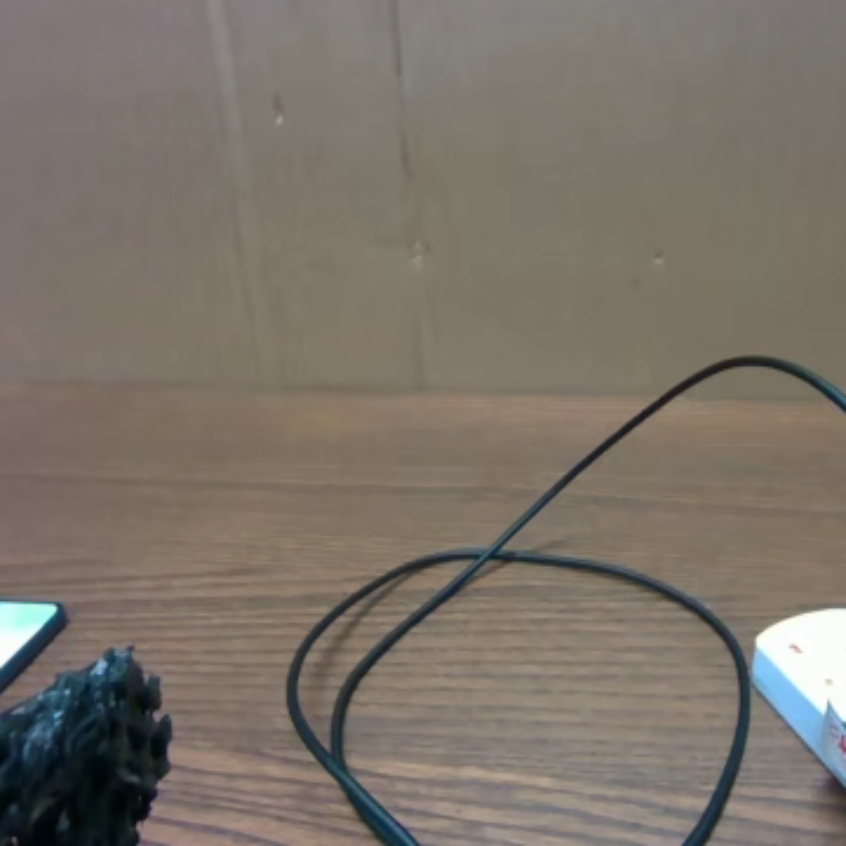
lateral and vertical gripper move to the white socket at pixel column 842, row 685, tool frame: 11.9 cm to the right, then 14.9 cm down
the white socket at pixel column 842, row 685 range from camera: 30.0 cm
